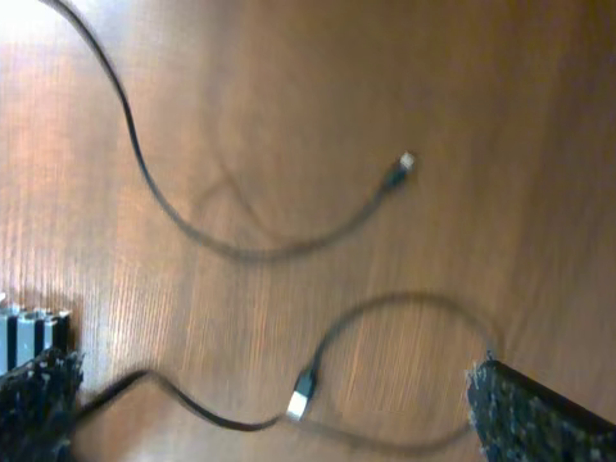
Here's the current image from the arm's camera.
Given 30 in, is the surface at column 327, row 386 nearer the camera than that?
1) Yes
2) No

1)

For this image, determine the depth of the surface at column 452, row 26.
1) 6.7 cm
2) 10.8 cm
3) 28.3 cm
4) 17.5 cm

3)

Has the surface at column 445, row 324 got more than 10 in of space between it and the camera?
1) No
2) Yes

2)

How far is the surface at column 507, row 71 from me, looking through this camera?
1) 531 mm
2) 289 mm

2)

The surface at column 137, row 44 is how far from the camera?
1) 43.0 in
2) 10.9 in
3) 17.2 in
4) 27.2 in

2)

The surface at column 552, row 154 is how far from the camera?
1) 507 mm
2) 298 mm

2)

